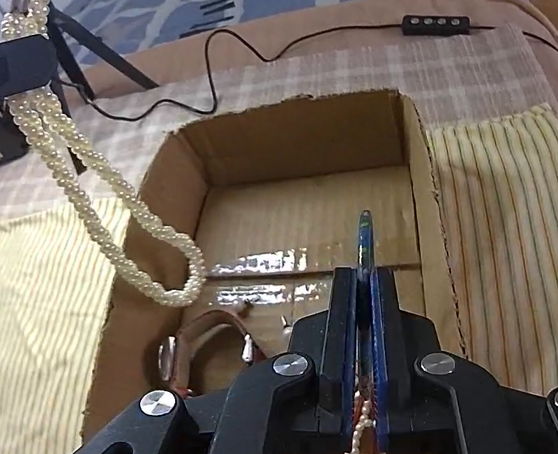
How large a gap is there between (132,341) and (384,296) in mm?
175

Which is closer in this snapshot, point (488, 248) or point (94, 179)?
point (488, 248)

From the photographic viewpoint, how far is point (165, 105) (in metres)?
0.43

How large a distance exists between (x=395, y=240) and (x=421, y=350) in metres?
0.17

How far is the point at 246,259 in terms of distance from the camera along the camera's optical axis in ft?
0.92

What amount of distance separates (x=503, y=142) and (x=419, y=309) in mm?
136

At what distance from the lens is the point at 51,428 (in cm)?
25.8

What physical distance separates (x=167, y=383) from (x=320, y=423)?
17.8cm

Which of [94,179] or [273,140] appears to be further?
[94,179]

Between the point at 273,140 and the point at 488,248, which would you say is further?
the point at 273,140

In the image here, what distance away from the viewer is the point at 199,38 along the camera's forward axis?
501 mm

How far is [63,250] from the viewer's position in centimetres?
35.3

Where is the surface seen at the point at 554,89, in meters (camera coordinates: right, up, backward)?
(0.228, 0.112, -0.291)

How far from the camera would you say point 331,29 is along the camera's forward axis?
41.5 cm

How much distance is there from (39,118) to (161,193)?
0.14 meters

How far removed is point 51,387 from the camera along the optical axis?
0.28 meters

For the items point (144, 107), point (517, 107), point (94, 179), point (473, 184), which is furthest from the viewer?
point (144, 107)

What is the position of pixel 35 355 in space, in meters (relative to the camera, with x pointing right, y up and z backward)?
(-0.201, -0.108, -0.298)

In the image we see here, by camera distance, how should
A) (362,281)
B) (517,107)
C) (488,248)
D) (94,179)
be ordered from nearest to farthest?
(362,281), (488,248), (517,107), (94,179)

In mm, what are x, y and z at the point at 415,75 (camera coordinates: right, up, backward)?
(117, 132, -344)

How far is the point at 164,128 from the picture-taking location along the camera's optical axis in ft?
1.34

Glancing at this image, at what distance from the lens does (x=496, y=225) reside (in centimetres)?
23.6

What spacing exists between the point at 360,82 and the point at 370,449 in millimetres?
295
